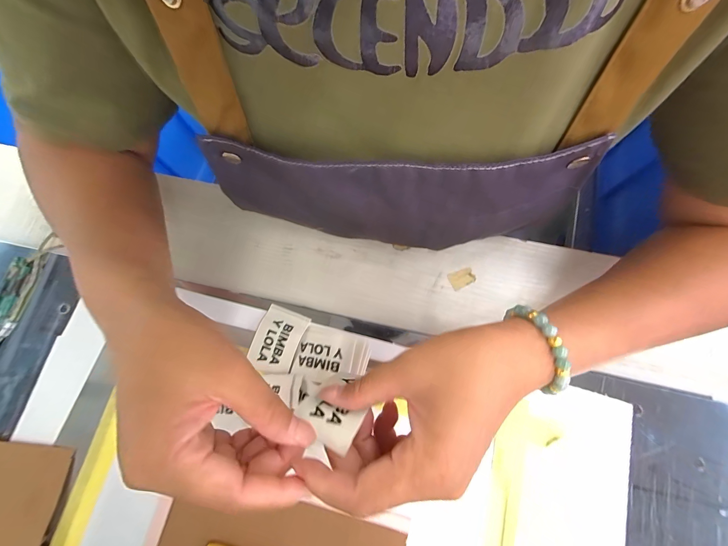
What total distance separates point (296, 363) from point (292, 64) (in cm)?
21.8

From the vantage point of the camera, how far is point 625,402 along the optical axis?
0.843 ft

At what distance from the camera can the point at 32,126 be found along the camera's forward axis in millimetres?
230

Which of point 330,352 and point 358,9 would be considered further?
point 330,352

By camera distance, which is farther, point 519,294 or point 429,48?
point 519,294

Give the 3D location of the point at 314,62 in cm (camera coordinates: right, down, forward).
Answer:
(-2.6, -11.2, 16.5)

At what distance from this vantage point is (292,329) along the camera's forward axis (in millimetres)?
278

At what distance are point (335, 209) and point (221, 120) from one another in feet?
0.289

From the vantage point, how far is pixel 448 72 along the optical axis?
0.530 ft

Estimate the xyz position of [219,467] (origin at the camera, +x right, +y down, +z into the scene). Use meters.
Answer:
(-0.069, 0.093, 0.149)

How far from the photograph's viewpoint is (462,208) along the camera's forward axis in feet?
0.668

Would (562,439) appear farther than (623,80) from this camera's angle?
Yes

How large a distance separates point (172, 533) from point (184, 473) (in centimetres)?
18.2

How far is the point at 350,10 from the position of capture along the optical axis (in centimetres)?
14.5

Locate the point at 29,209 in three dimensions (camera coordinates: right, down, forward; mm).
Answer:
(-388, -74, 361)

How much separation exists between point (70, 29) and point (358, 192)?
0.681ft

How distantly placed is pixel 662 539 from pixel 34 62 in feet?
1.808

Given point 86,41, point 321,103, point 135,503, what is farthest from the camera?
point 135,503

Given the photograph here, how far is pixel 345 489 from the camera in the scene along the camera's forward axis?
0.151 metres

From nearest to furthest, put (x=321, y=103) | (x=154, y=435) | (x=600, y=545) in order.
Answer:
1. (x=154, y=435)
2. (x=321, y=103)
3. (x=600, y=545)

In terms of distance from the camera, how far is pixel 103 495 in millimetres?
263

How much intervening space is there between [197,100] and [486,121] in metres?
0.167

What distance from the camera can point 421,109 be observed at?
0.173m
